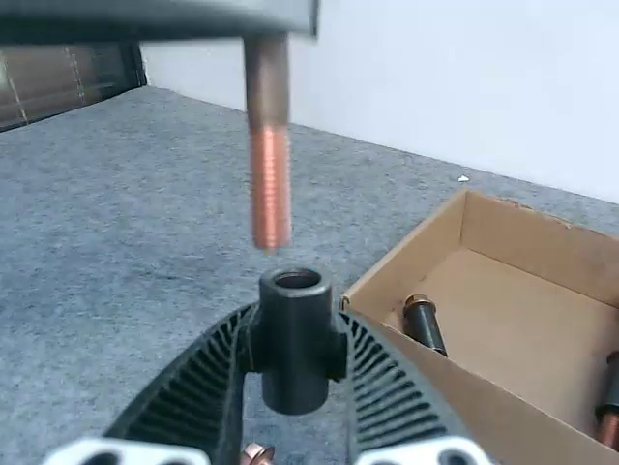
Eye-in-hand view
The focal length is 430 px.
What is the Euclidean distance between the black sleeve located at (x=292, y=339) and the spot at (x=549, y=33)?
A. 0.594 m
B. 0.388 m
C. 0.254 m
D. 0.166 m
B. 0.388 m
Which of these is closer to the viewer: the spot at (x=543, y=311) or the black sleeve located at (x=292, y=339)?
A. the black sleeve located at (x=292, y=339)
B. the spot at (x=543, y=311)
A. the black sleeve located at (x=292, y=339)
What's the distance to the spot at (x=549, y=33) from the camera position?
A. 0.206 m
B. 0.374 m
C. 0.680 m
B. 0.374 m
Given the spot at (x=561, y=260) and the spot at (x=145, y=379), return the one farther from the camera.
A. the spot at (x=561, y=260)
B. the spot at (x=145, y=379)
A. the spot at (x=561, y=260)
Who's closer to the camera, the spot at (x=424, y=209) or the spot at (x=319, y=133)?
A. the spot at (x=424, y=209)
B. the spot at (x=319, y=133)
A. the spot at (x=424, y=209)
